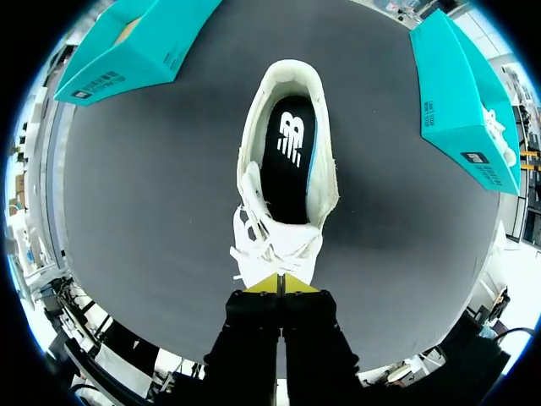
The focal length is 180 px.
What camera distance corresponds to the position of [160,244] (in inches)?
9.66

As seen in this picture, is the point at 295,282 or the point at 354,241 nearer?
the point at 295,282

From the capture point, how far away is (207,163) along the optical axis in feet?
0.737

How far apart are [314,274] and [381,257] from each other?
12.0 centimetres

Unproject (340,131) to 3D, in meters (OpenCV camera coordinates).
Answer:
(0.080, -0.106, 0.220)

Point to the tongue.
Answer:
(278, 250)

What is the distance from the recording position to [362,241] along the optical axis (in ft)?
0.825

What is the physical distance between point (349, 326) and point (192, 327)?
0.332m

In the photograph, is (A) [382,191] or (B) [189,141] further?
(A) [382,191]

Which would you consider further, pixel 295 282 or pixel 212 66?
pixel 212 66

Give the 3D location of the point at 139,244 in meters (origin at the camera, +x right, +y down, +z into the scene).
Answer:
(-0.265, 0.068, 0.246)

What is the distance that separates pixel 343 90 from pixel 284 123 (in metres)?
0.122

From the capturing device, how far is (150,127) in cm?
20.9

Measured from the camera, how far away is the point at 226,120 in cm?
21.4

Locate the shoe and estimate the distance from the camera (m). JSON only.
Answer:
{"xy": [287, 169], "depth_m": 0.191}

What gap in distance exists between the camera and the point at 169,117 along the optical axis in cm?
20.8

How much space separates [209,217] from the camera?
239 mm

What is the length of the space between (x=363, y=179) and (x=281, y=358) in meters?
0.404

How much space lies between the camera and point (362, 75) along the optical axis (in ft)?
0.662
